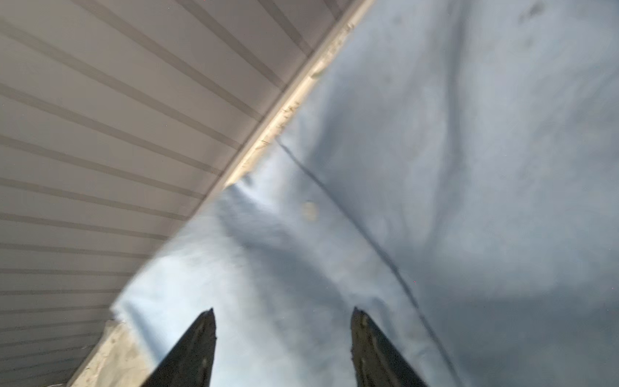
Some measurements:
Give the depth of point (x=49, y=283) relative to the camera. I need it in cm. 37.1 cm
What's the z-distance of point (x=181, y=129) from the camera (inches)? 12.5 in
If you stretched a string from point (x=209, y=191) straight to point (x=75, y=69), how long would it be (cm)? 22.9 cm
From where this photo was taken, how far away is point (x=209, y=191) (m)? 0.411 m
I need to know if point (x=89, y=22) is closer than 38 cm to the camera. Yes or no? yes
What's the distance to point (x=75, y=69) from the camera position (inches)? 8.8 in
